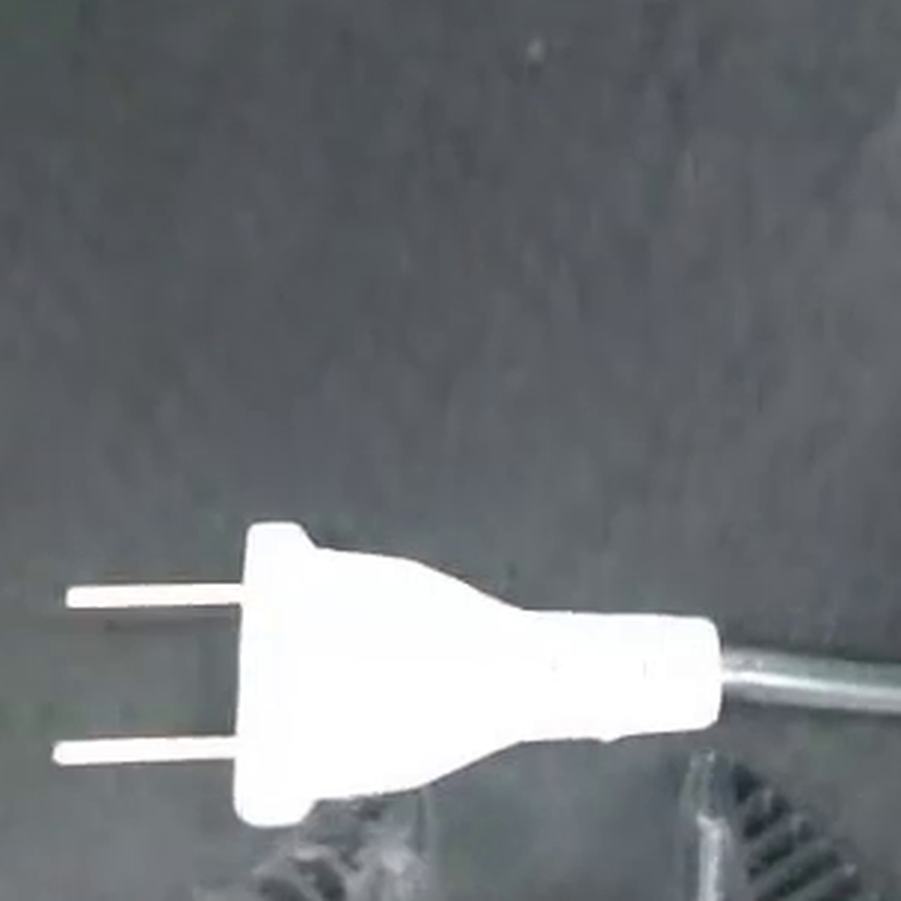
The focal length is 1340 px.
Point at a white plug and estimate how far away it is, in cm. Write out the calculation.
Position in the image: (383, 677)
Edges: (360, 794), (414, 560)
Size in pixels = √((414 - 360)² + (794 - 560)²) = 240 px
Physical size ≈ 2.3 cm
Depth = focal length × physical size / size in pixels = 1340 × 2.3 / 240 = 12.8 cm
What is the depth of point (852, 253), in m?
0.110
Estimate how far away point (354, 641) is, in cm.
12.0
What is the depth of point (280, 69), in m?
0.102
